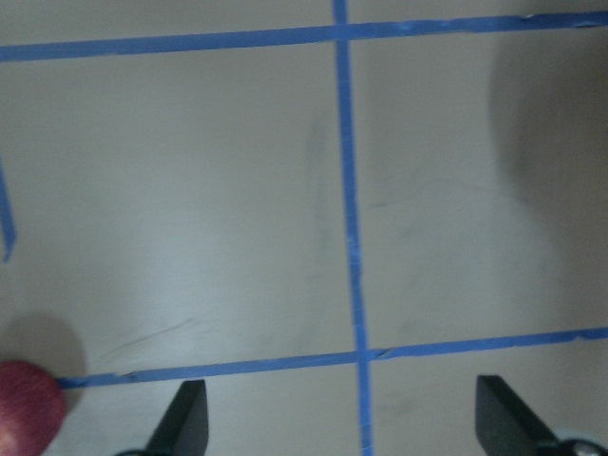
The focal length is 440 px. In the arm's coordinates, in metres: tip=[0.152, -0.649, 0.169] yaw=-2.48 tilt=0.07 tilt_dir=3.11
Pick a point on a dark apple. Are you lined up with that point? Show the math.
Dark apple: at (32, 403)
Where the gripper would land: (310, 271)
Gap right in the image ≈ -0.195 m
Gap up in the image ≈ -0.080 m
Image right, in the arm's axes = (cos(yaw), sin(yaw)) = (cos(-2.48), sin(-2.48)) = (-0.789, -0.614)
Image up, in the arm's axes = (-sin(yaw), cos(yaw)) = (0.614, -0.789)
Move = gap right * image right + gap up * image up = -0.195 * (-0.789, -0.614) + (-0.080) * (0.614, -0.789) = (0.105, 0.183) m
New position = tip + move = (0.152, -0.649) + (0.105, 0.183) = (0.257, -0.466) m
Distance to move = sqrt(0.105^2 + 0.183^2) = 0.211 m
Lined up (within 0.02 m)? 0.211 >= 0.02, so no
